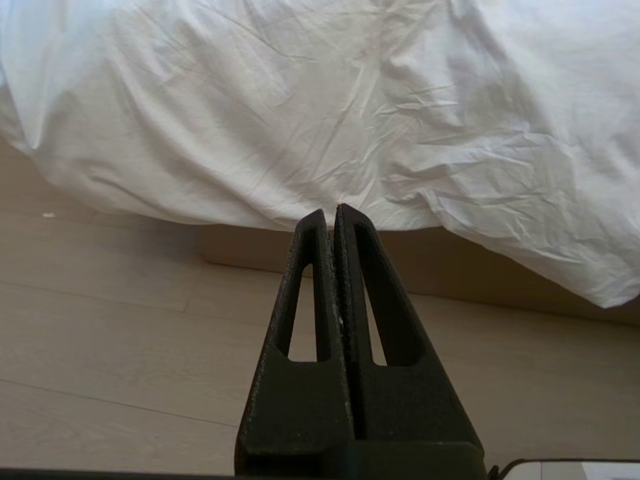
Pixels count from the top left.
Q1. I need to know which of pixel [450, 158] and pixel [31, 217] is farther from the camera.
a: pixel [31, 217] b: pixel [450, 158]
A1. a

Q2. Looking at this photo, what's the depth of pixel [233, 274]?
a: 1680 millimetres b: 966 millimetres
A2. b

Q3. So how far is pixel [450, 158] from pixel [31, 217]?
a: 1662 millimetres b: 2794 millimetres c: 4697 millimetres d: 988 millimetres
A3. d

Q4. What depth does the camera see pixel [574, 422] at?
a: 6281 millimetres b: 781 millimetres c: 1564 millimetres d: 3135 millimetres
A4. b

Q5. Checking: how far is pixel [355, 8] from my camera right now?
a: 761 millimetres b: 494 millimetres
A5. b

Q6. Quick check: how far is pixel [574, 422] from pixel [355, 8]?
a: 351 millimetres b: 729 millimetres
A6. b

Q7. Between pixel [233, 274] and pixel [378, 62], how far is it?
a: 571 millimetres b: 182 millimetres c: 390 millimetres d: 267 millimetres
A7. a

